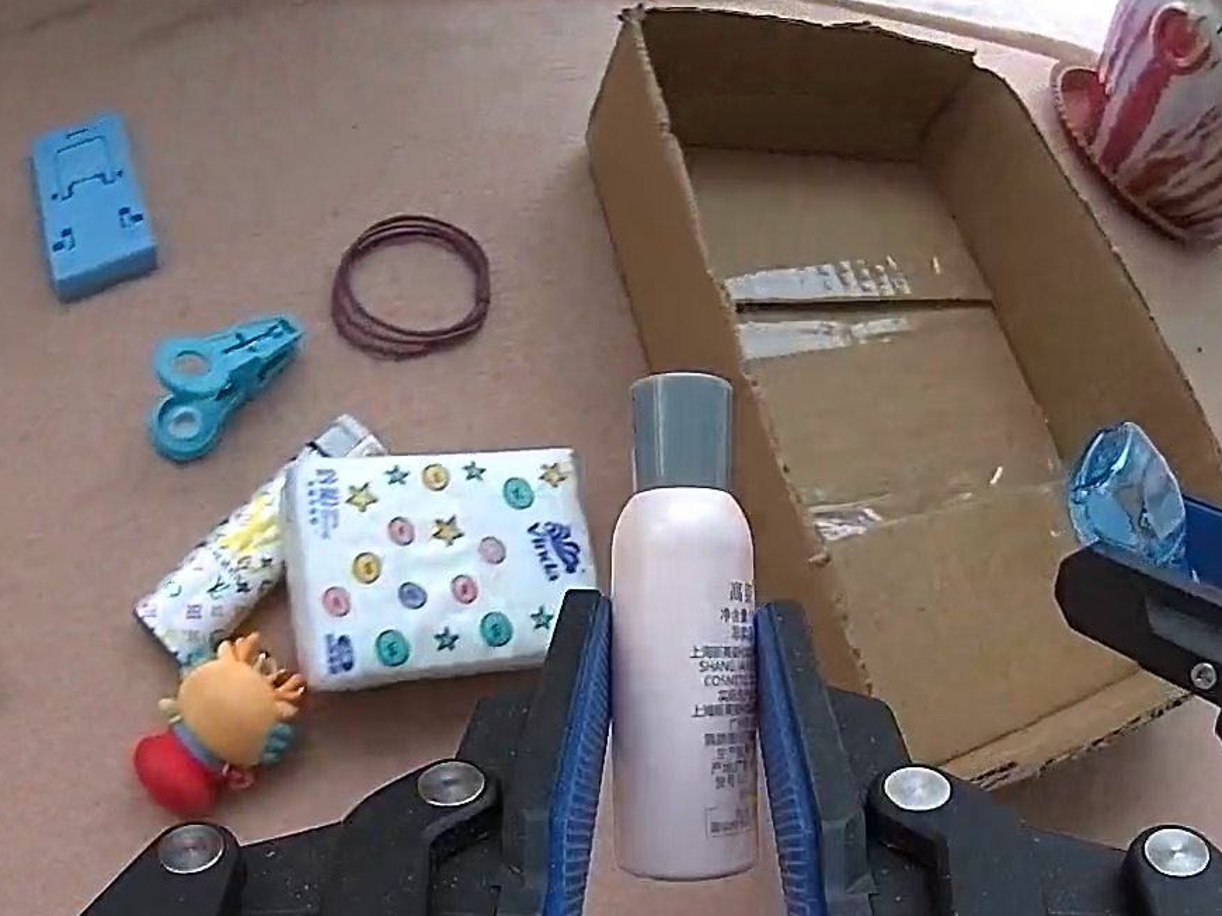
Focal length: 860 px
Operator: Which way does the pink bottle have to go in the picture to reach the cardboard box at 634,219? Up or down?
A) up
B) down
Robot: A
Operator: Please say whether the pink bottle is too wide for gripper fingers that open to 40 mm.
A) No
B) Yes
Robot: A
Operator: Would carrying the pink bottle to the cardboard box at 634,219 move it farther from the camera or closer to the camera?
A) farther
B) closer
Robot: A
